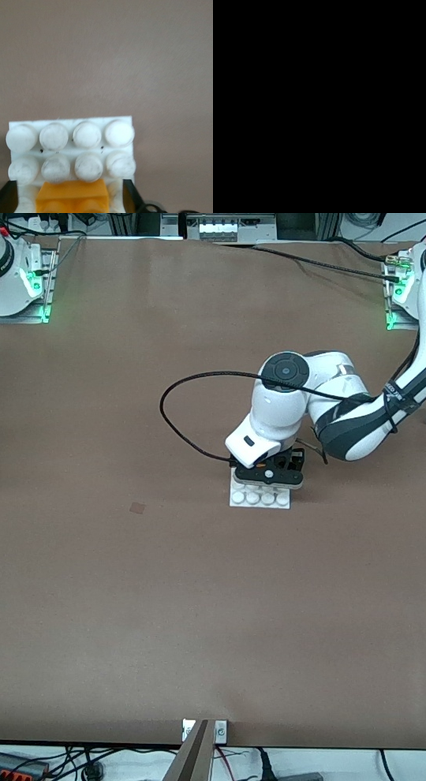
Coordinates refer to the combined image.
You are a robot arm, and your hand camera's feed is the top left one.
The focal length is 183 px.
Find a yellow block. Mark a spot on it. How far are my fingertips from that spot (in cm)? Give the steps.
Where the fingertips would meet: pixel (70, 183), depth ~ 16.4 cm
Yellow block: pixel (71, 200), depth ~ 14.5 cm
Forward = object depth - fingertip depth = 14.5 - 16.4 = -1.9 cm
Right of the fingertips ~ 0.2 cm
Down from the fingertips ~ 0.6 cm
Straight-line distance = sqrt(forward**2 + right**2 + down**2) = sqrt((-1.9)**2 + 0.2**2 + 0.6**2) = 2.0 cm
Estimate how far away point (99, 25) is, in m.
0.189
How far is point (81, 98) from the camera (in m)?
0.191
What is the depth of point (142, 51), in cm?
19.1
